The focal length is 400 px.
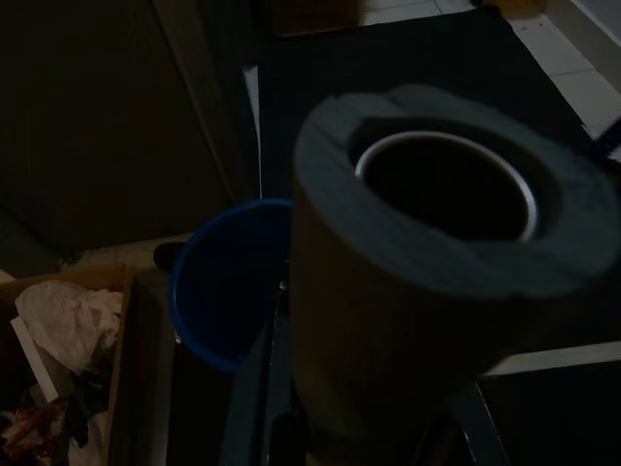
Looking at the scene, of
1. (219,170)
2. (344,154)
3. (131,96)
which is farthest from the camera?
(219,170)

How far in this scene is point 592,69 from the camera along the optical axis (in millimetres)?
1177

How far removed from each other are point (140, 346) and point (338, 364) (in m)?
0.807

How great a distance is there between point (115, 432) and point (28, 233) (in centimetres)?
53.3

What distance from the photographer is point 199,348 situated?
538 millimetres

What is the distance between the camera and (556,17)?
129.4cm

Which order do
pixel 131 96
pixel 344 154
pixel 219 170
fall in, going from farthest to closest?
pixel 219 170 → pixel 131 96 → pixel 344 154

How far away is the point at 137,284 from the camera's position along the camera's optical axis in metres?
0.790

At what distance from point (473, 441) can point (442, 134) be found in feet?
0.165

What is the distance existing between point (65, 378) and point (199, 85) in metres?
0.608

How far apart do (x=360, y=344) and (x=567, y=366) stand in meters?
0.870

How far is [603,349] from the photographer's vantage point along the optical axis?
0.755 meters

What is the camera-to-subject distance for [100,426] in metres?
0.644

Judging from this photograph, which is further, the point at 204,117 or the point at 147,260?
the point at 147,260

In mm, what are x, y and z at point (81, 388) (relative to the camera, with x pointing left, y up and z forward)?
(425, -289, 724)

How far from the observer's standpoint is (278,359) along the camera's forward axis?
73mm

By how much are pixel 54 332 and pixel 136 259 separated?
0.817ft

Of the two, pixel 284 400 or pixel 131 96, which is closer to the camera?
pixel 284 400

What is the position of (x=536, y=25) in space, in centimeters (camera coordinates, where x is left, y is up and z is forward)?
(-75.7, 69.7, 132.5)

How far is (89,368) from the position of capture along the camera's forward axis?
0.768m

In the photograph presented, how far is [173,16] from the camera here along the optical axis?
0.567 m

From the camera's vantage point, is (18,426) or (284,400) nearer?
(284,400)

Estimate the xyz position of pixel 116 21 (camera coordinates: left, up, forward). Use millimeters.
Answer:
(278, 299, 559)
